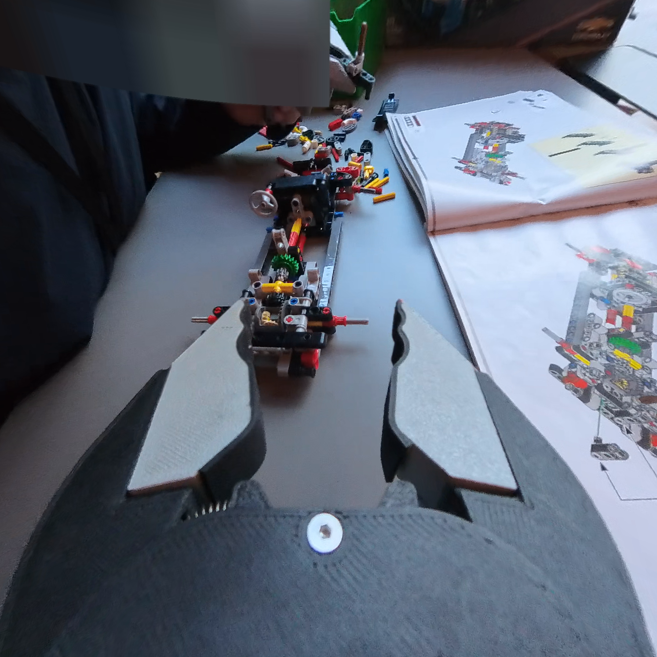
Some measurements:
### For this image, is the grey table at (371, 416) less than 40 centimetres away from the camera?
Yes

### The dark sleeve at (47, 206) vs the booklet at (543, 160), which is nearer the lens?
The dark sleeve

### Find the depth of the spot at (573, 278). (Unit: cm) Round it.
21 centimetres

